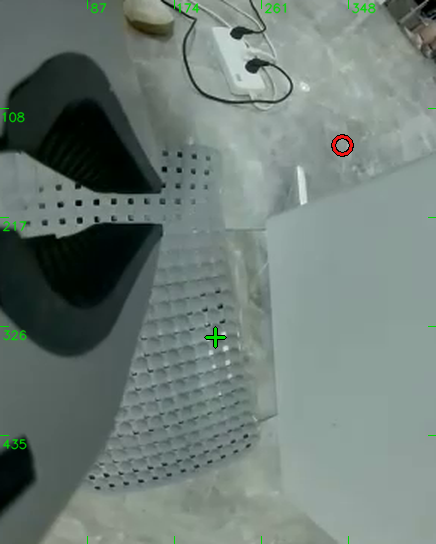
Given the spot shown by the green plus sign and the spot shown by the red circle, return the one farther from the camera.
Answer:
The spot shown by the red circle.
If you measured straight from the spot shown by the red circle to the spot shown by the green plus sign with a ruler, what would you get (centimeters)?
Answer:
Approx. 63.2 cm.
